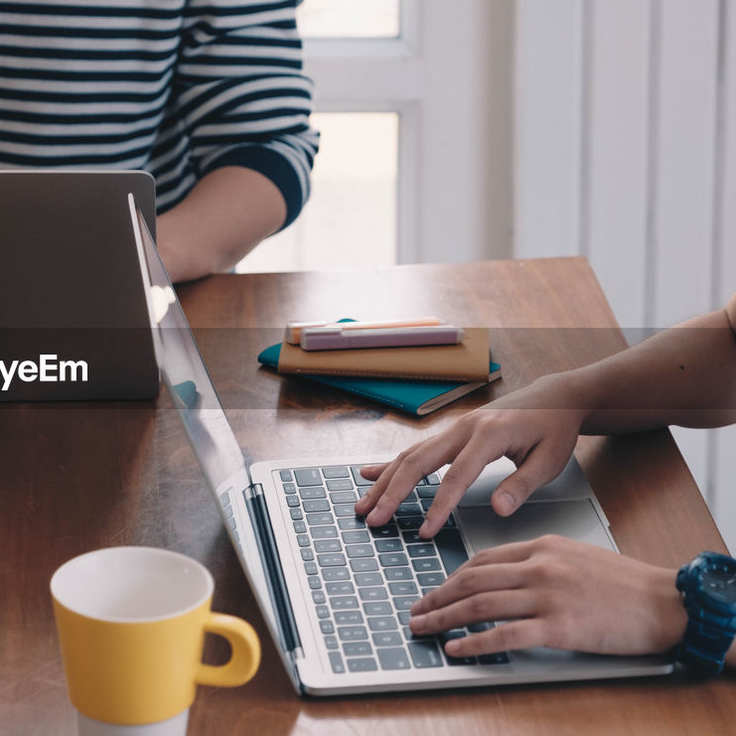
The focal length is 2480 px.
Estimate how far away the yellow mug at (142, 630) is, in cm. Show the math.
Endpoints: (58, 640), (259, 640)
Actual size: about 11.8 cm
Size in the image = 259 - 58 = 201 px
Depth = focal length * actual size / size in the image = 2480 * 11.8 / 201 = 145.6 cm
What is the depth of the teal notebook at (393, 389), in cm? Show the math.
Endpoints: (257, 356), (500, 377)
Actual size: about 18.9 cm
Size in the image = sqrt((500 - 257)^2 + (377 - 356)^2) = 244 px
Depth = focal length * actual size / size in the image = 2480 * 18.9 / 244 = 192.1 cm
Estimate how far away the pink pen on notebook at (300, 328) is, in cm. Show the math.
Endpoints: (284, 329), (440, 325)
Actual size: about 12.5 cm
Size in the image = sqrt((440 - 284)^2 + (329 - 325)^2) = 156 px
Depth = focal length * actual size / size in the image = 2480 * 12.5 / 156 = 198.7 cm
